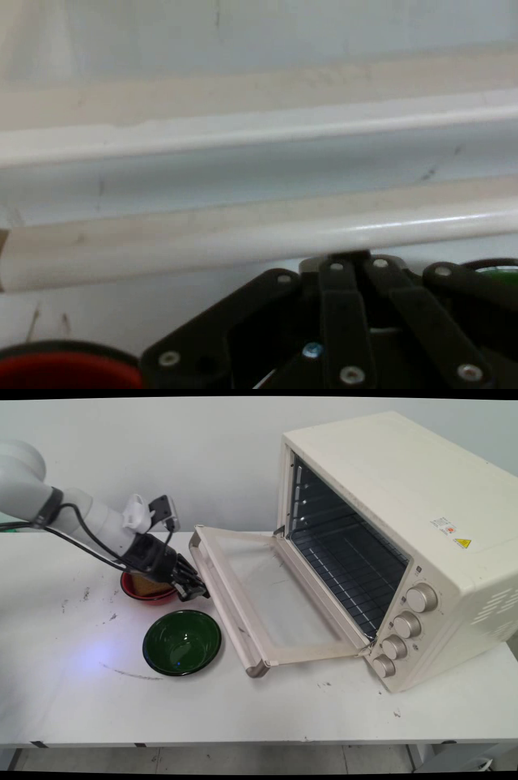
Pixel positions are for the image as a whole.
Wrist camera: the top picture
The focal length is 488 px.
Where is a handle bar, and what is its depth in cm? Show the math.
Pixel: (243, 239)
Edge pixels: (255, 204), (262, 260)
Span in the image = sqrt((262 - 255)^2 + (260 - 204)^2) = 56 px
Actual span: about 2.0 cm
Distance from the camera = focal length * actual span / span in the image = 488 * 2.0 / 56 = 17.4 cm
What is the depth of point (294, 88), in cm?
14.6
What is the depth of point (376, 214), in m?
0.17
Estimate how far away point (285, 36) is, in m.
0.35
